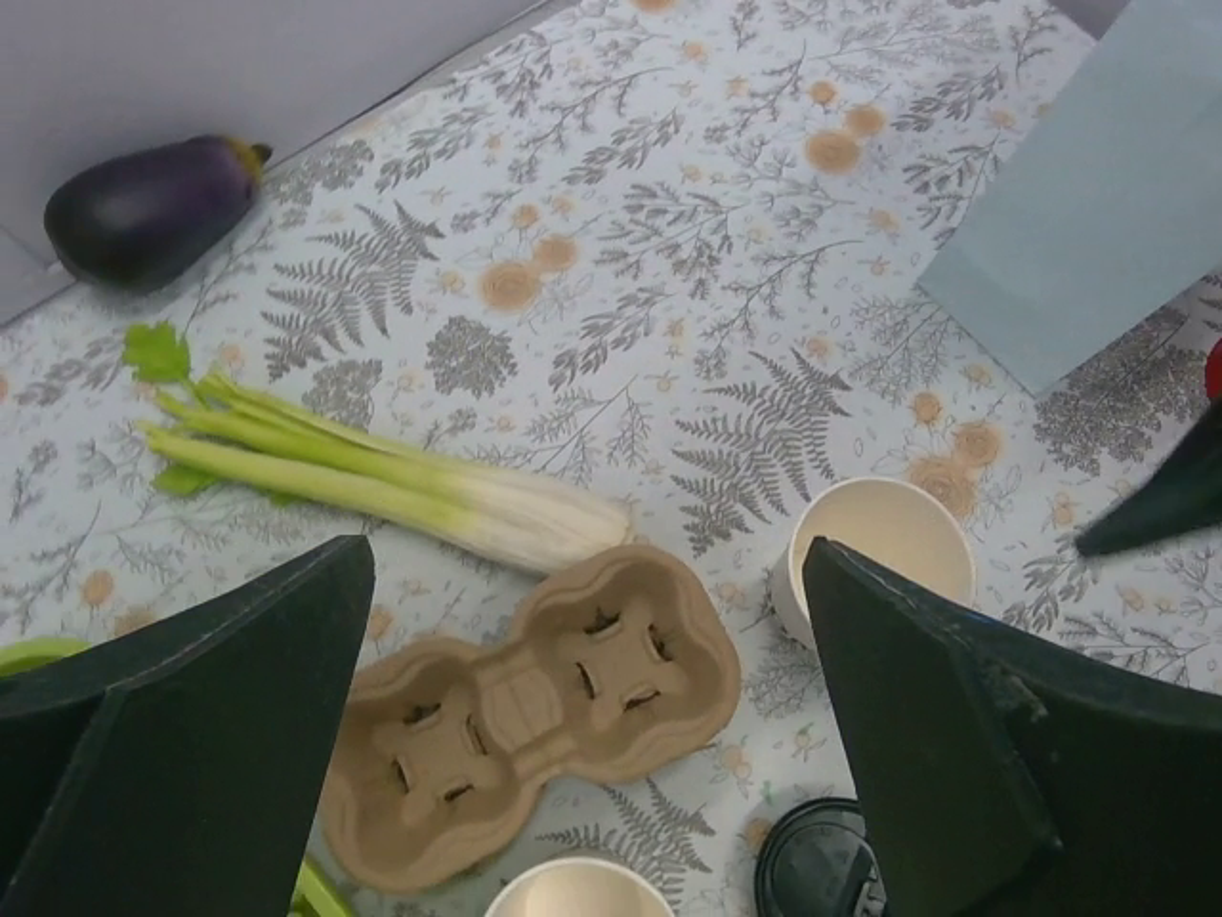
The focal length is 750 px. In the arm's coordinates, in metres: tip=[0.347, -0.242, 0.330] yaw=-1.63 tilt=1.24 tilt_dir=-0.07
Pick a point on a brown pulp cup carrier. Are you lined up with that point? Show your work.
Brown pulp cup carrier: at (613, 677)
Where the gripper would land, going straight down: (578, 678)
Offset right in the image ≈ 0.019 m
Offset up in the image ≈ 0.001 m
Image right, in the arm's axes = (cos(yaw), sin(yaw)) = (cos(-1.63), sin(-1.63)) = (-0.059, -0.998)
Image up, in the arm's axes = (-sin(yaw), cos(yaw)) = (0.998, -0.059)
Move = offset right · image right + offset up · image up = 0.019 · (-0.059, -0.998) + 0.001 · (0.998, -0.059) = (0.000, -0.019) m
Goal = tip + move = (0.347, -0.242) + (0.000, -0.019) = (0.347, -0.261) m
Length of the move = √(0.000² + (-0.019)²) = 0.019 m
Lined up (within 0.02 m)? 0.019 < 0.02, so yes
